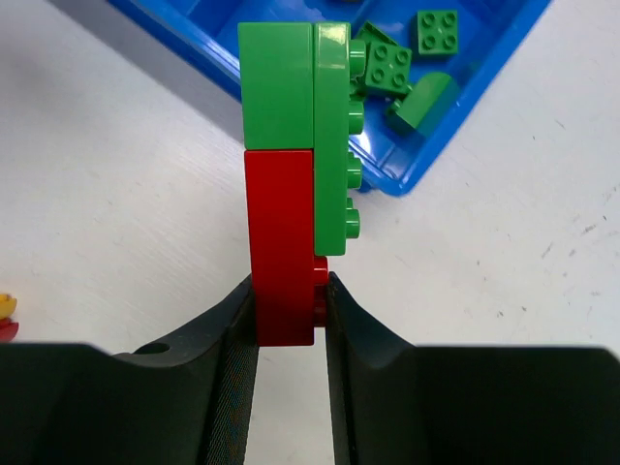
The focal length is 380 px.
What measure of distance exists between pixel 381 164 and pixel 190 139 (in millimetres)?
153

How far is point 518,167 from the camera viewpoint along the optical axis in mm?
326

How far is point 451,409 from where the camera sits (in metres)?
0.03

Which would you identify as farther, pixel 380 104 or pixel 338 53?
pixel 380 104

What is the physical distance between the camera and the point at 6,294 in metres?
0.29

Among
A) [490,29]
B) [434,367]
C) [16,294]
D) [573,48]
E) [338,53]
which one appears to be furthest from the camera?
[573,48]

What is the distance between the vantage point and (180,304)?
30.7 centimetres

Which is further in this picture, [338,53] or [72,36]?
[72,36]

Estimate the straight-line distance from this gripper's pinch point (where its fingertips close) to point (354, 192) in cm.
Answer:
17.8

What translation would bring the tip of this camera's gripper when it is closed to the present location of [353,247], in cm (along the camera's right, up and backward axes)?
(4.2, 0.9, -16.8)

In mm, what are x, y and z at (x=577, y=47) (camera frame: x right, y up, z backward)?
(230, 164, -322)

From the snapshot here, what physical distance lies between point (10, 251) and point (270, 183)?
289 mm

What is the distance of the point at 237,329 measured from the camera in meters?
0.09

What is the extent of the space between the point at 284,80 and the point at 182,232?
0.750 feet

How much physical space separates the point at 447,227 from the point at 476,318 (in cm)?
8.6

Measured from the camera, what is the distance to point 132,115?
0.29m

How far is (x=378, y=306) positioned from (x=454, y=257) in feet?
0.26

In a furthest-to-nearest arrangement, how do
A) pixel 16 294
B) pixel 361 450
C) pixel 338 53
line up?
1. pixel 16 294
2. pixel 338 53
3. pixel 361 450

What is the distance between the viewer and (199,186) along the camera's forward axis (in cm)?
30.1

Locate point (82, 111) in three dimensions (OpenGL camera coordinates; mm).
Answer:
(-174, 97, -287)

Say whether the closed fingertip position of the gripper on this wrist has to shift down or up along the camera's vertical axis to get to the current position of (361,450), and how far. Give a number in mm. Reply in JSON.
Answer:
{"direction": "down", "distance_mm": 19}

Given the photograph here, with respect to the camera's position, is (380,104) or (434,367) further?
(380,104)

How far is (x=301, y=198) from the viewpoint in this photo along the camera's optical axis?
0.11 m

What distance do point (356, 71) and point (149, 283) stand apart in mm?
257

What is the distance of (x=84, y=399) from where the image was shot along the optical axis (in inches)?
1.41

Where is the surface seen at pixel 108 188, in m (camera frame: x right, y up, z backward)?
(-0.158, 0.039, -0.294)

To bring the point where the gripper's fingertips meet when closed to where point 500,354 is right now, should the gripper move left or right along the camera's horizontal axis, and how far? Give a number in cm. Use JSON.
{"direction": "right", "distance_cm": 2.4}
